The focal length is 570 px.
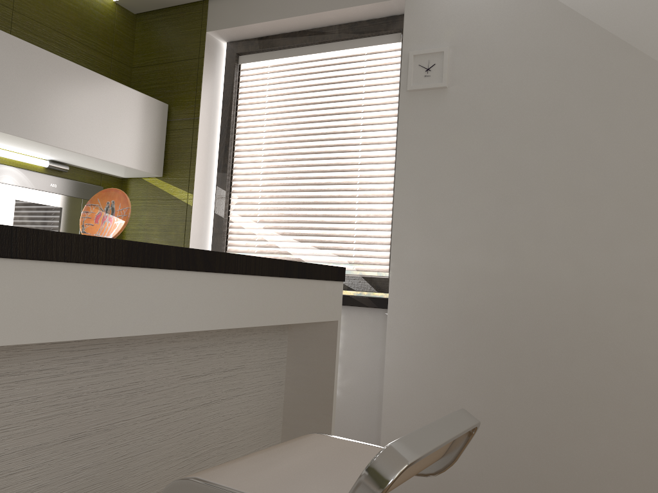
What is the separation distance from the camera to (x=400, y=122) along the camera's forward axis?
8.56 feet

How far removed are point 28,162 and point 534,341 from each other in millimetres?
2566

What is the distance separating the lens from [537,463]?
7.33 ft

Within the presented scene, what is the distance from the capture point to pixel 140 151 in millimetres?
3174

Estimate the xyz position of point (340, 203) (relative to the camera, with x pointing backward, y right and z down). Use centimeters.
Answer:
(-304, 6, -23)

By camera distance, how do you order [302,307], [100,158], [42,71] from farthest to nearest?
[100,158] > [42,71] > [302,307]

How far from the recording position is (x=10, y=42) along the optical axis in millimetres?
2476

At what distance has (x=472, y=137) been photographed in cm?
246

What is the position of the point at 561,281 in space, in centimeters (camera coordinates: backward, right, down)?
(-225, 92, 14)

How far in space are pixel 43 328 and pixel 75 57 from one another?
8.69ft

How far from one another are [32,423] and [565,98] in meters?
2.16

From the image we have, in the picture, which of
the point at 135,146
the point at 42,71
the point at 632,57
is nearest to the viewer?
the point at 632,57

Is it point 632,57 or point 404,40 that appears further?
point 404,40

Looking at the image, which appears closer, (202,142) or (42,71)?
(42,71)

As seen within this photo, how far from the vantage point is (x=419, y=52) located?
2.57m

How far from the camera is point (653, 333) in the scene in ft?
6.89

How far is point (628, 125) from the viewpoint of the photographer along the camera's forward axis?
2194 mm

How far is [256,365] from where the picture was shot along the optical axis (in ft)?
6.45

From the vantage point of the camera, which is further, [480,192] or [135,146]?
[135,146]

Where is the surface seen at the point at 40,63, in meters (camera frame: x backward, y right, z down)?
(-2.61, -1.32, -0.84)

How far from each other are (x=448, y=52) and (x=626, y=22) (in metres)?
0.70

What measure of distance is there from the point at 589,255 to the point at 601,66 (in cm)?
75

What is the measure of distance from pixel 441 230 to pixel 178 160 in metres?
1.66
